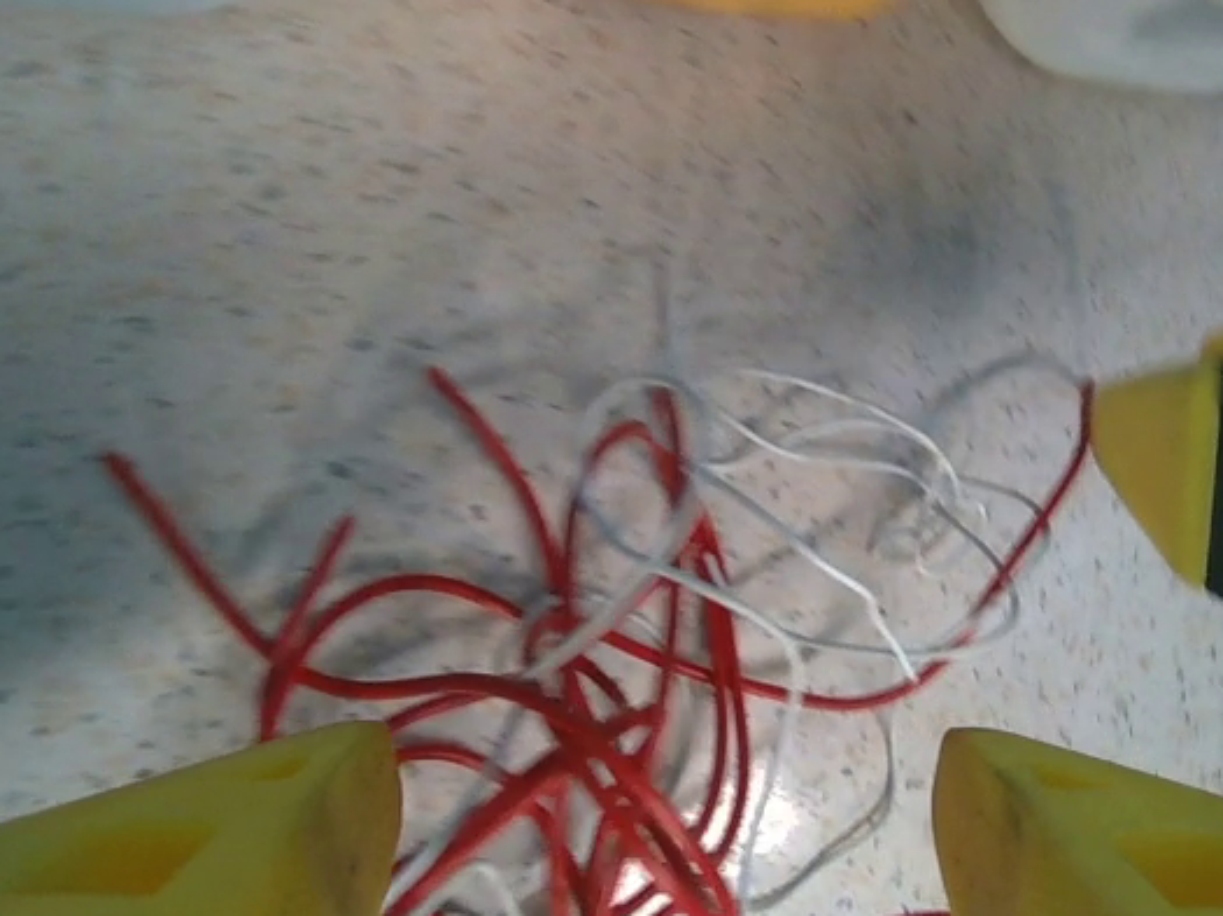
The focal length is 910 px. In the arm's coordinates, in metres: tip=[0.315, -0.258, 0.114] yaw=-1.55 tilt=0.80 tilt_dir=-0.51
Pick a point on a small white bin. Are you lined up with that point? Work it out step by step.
Small white bin: pixel (1121, 1)
Where the gripper would land if lowered straight down: (436, 701)
Error right in the image: about 0.166 m
Error up in the image: about 0.183 m
Image right, in the arm's axes = (cos(yaw), sin(yaw)) = (cos(-1.55), sin(-1.55)) = (0.021, -1.000)
Image up, in the arm's axes = (-sin(yaw), cos(yaw)) = (1.000, 0.021)
Move = error right * image right + error up * image up = 0.166 * (0.021, -1.000) + 0.183 * (1.000, 0.021) = (0.186, -0.162) m
Goal = tip + move = (0.315, -0.258) + (0.186, -0.162) = (0.501, -0.420) m
Distance to move = sqrt(0.186^2 + (-0.162)^2) = 0.247 m
Lined up (within 0.02 m)? 0.247 >= 0.02, so no
